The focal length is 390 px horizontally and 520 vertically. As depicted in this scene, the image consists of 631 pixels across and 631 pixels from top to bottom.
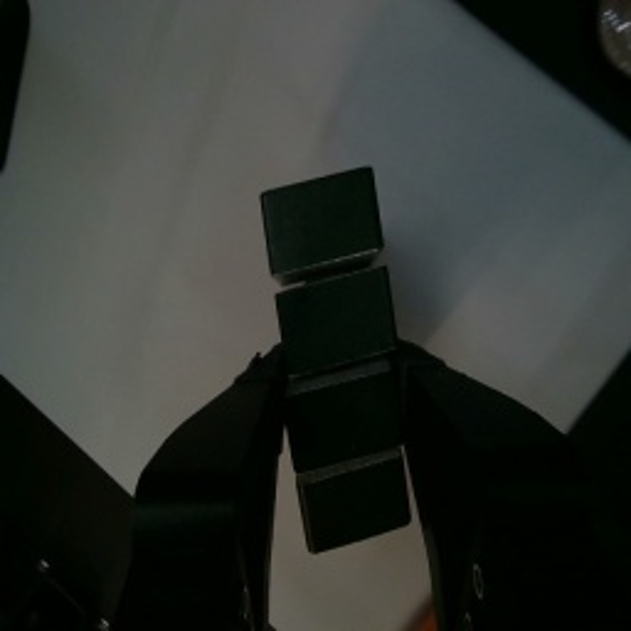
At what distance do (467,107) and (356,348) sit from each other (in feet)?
0.365

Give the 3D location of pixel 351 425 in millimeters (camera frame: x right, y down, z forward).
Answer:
(10, 24, 115)

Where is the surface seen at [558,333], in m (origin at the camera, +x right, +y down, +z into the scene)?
(0.113, 0.006, 0.180)

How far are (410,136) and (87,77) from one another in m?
0.184

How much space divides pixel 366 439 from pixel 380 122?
120mm

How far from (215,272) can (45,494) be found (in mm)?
204

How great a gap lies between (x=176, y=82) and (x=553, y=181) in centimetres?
19.1

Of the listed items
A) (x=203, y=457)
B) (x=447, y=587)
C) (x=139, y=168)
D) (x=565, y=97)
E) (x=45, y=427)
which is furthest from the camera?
(x=45, y=427)

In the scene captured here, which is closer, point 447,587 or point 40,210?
point 447,587

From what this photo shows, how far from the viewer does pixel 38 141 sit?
0.234 meters

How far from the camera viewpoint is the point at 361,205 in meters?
0.112

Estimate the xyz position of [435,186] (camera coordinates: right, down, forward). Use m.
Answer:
(0.056, -0.046, 0.183)

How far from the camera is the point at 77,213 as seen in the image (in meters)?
0.236

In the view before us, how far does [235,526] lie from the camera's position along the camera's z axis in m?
0.070

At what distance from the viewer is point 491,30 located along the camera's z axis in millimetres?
166

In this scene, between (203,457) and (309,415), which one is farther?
(309,415)

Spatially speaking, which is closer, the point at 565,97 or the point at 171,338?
the point at 565,97

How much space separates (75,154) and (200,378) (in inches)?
4.94

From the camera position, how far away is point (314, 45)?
7.28 inches

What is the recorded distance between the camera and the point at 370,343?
0.115 meters

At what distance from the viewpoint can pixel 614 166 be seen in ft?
0.529

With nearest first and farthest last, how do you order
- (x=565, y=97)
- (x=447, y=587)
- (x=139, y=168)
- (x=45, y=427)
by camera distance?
(x=447, y=587)
(x=565, y=97)
(x=139, y=168)
(x=45, y=427)

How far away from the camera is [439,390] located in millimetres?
99
